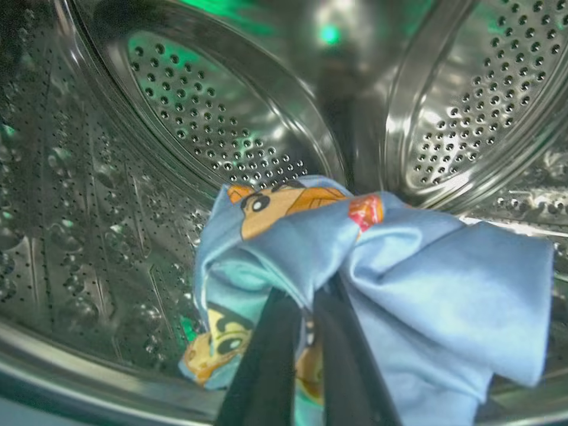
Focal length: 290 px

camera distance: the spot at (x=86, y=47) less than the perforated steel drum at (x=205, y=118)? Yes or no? yes
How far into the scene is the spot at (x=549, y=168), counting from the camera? 10.5 inches
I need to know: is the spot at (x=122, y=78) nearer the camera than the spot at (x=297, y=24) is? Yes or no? no
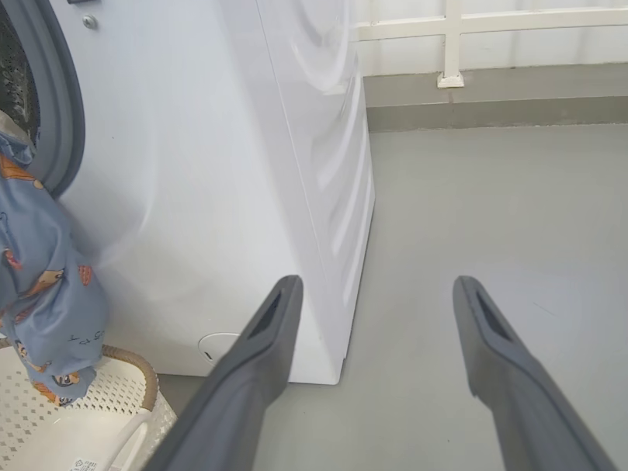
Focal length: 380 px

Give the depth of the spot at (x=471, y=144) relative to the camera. 34.0 inches
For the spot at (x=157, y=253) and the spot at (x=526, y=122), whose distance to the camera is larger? the spot at (x=526, y=122)
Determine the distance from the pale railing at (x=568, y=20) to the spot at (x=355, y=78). 26.3 inches
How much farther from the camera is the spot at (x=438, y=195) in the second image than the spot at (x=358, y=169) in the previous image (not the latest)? 16.0 inches
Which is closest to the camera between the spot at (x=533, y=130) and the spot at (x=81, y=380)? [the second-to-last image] the spot at (x=81, y=380)
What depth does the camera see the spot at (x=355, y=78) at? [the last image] 21.6 inches
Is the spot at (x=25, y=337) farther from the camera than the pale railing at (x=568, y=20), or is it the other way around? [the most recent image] the pale railing at (x=568, y=20)
